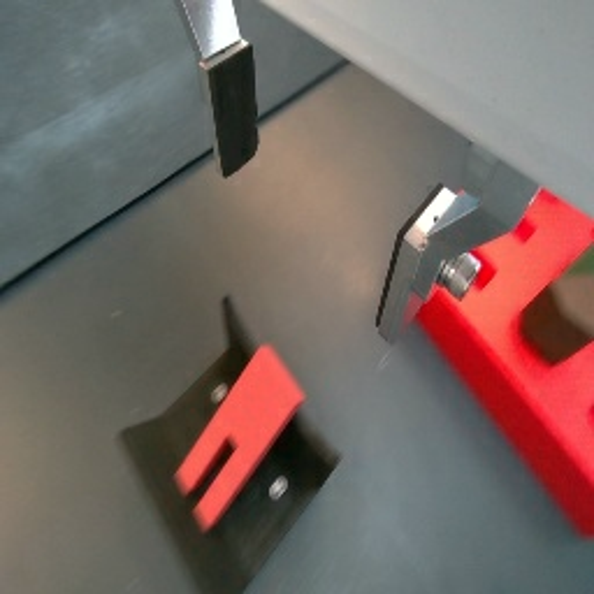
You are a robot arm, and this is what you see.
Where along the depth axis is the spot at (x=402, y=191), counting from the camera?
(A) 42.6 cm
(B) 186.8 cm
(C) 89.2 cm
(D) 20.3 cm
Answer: (A) 42.6 cm
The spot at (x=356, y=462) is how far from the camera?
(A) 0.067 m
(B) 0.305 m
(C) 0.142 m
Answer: (B) 0.305 m
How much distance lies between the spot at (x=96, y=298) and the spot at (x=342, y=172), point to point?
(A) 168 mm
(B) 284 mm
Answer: (B) 284 mm
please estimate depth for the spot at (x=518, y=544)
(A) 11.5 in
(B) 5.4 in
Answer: (A) 11.5 in
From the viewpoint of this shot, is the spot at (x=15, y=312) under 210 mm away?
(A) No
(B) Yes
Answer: (A) No
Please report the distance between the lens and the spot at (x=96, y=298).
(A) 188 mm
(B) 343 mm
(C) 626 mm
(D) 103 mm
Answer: (B) 343 mm
